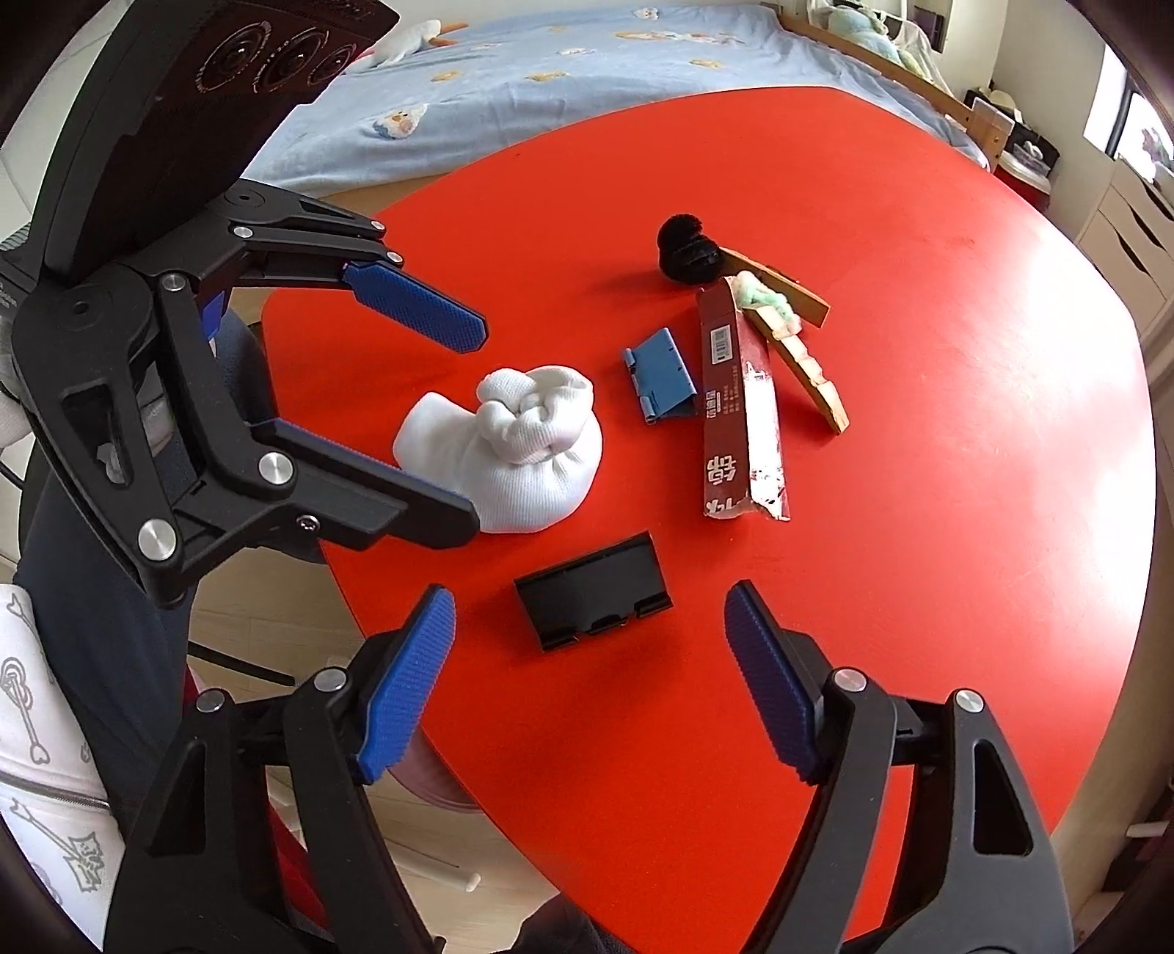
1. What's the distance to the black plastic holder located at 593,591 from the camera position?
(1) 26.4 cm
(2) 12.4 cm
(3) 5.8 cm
2
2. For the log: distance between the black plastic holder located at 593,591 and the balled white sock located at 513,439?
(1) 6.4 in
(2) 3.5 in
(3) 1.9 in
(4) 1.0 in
3
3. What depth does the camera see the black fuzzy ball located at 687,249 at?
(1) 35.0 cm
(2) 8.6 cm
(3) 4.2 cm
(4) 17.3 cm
4
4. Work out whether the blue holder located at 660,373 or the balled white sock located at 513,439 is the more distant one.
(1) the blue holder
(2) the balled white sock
1
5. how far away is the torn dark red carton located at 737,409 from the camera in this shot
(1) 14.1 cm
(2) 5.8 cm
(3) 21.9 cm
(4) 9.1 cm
1
